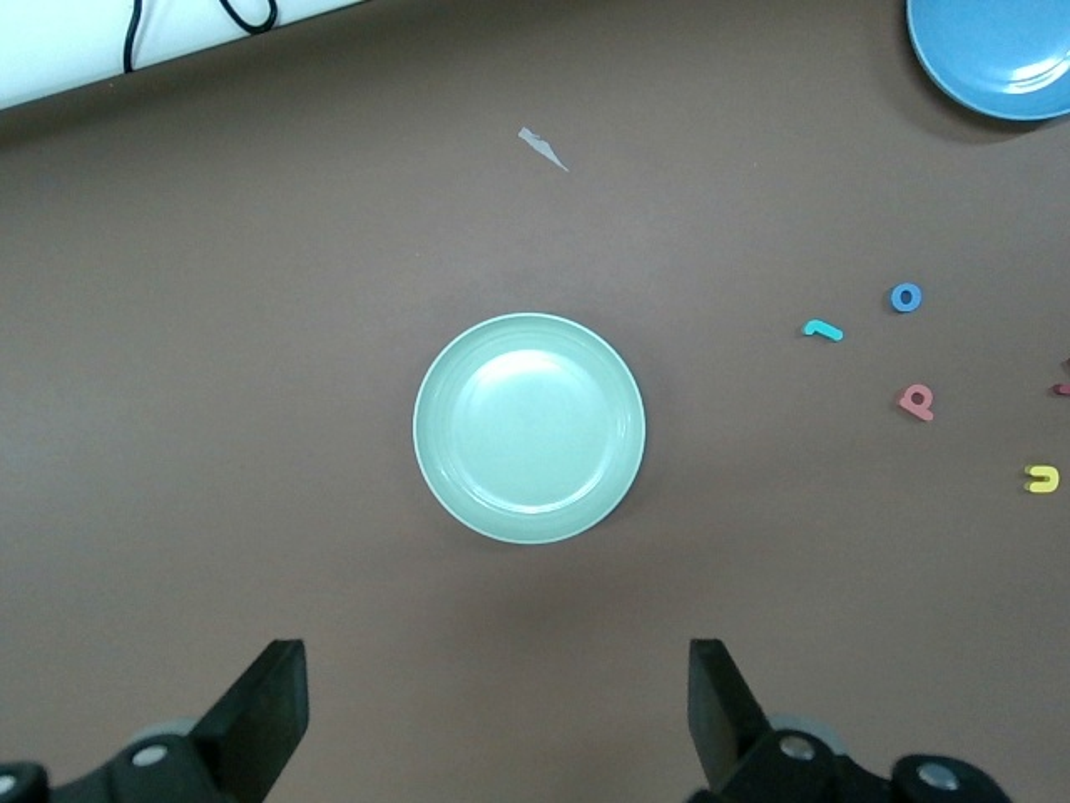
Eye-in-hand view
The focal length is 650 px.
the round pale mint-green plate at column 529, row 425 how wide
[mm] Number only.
197

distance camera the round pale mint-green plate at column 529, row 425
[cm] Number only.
56.8

